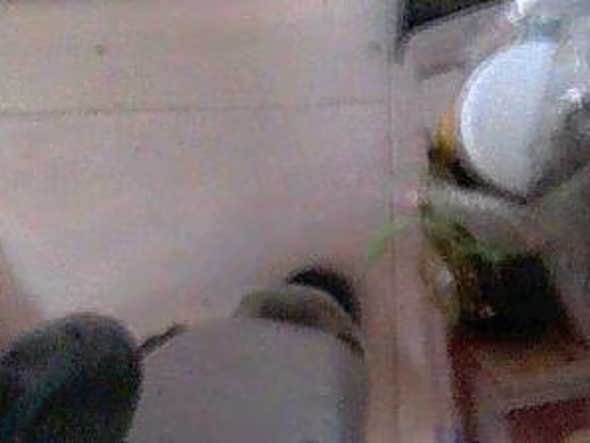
nearer the camera, the door bin at (422, 386) or point (140, 378)	point (140, 378)
the door bin at (422, 386) / point (344, 80) distance	24.0 centimetres
point (128, 169) depth estimate	60.8 centimetres
